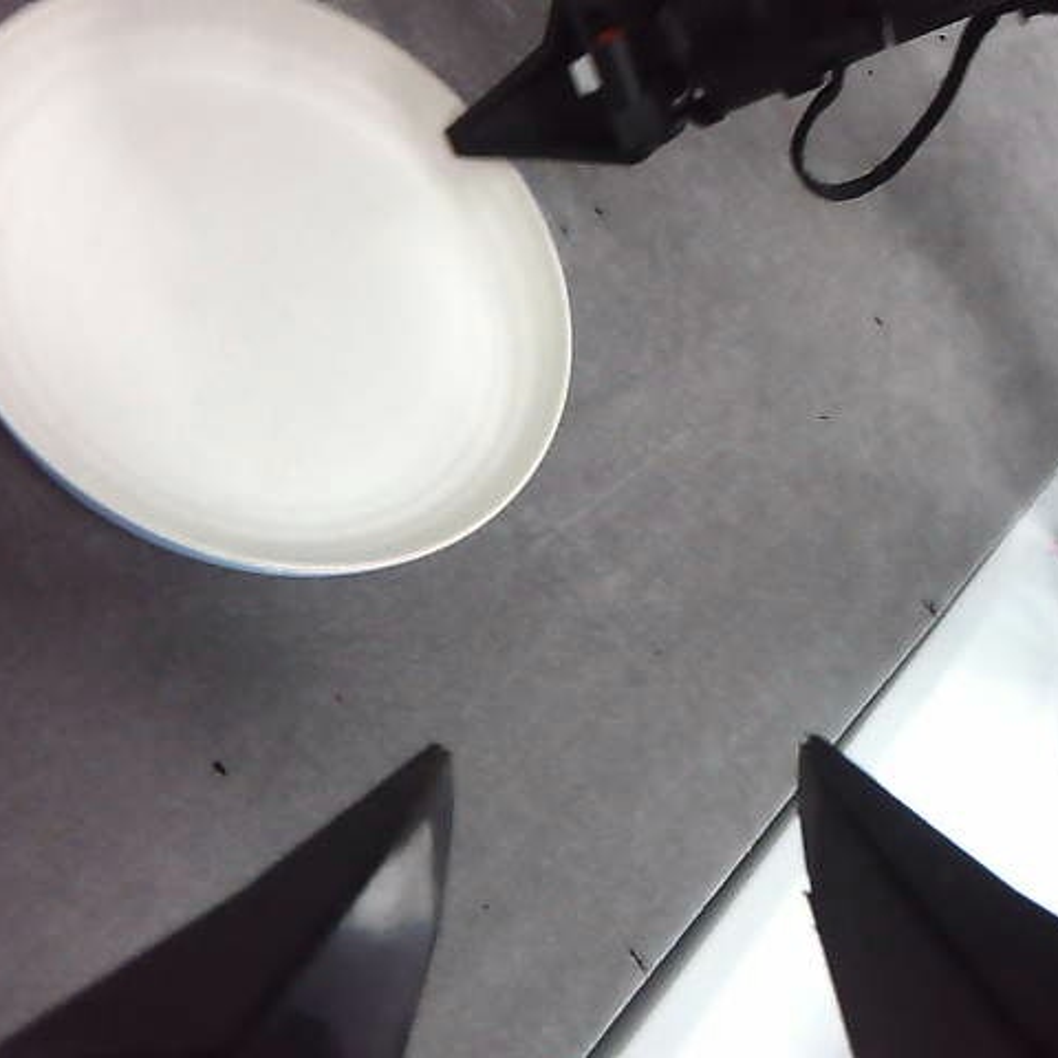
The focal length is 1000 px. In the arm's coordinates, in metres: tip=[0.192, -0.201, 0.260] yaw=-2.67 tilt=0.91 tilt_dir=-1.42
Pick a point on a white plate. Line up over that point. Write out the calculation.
White plate: at (267, 320)
Going straight down, the gripper lands at: (349, 949)
Error right in the picture ≈ -0.060 m
Error up in the picture ≈ 0.198 m
Picture right, in the arm's axes = (cos(yaw), sin(yaw)) = (cos(-2.67), sin(-2.67)) = (-0.891, -0.454)
Picture up, in the arm's axes = (-sin(yaw), cos(yaw)) = (0.454, -0.891)
Move = error right × picture right + error up × picture up = -0.060 × (-0.891, -0.454) + 0.198 × (0.454, -0.891) = (0.143, -0.149) m
New position = tip + move = (0.192, -0.201) + (0.143, -0.149) = (0.335, -0.350) m
Length of the move = √(0.143² + (-0.149)²) = 0.207 m
Already lined up (within 0.02 m)? 0.207 ≥ 0.02, so no
